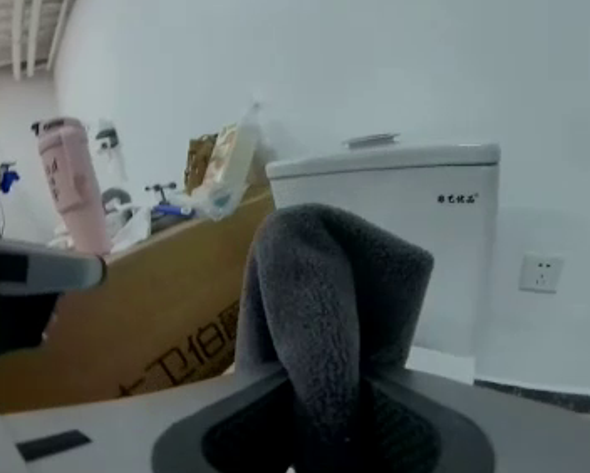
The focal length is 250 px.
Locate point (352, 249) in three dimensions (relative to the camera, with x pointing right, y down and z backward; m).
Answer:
(0.024, 0.005, -0.102)

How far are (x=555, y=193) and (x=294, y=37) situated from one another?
641mm

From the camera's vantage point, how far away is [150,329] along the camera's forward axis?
1.276ft

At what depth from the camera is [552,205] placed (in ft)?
1.042

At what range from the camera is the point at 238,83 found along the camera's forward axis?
0.663 m

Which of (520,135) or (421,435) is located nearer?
(421,435)

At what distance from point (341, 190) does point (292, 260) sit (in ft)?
0.904

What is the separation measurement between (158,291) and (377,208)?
0.371 meters

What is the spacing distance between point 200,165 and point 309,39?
38.9 centimetres

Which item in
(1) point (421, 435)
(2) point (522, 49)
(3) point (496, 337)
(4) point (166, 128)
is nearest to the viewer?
(1) point (421, 435)

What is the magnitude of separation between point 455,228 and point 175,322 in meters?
0.468

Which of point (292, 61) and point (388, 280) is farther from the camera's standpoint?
point (292, 61)

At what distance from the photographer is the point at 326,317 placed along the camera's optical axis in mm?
88

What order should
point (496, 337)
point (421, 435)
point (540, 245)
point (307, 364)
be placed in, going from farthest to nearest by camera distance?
point (496, 337) > point (540, 245) > point (307, 364) > point (421, 435)

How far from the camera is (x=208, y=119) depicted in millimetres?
791

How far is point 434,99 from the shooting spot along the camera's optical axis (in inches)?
15.44

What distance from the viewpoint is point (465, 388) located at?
64 millimetres

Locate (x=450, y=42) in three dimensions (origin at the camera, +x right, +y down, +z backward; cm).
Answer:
(26.5, -34.8, -33.6)

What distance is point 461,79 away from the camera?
0.349 m

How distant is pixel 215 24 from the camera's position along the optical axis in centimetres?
64.2

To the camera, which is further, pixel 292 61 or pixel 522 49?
pixel 292 61

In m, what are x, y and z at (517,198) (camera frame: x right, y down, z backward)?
(0.400, -0.071, -0.358)

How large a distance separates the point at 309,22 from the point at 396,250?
62.1 centimetres
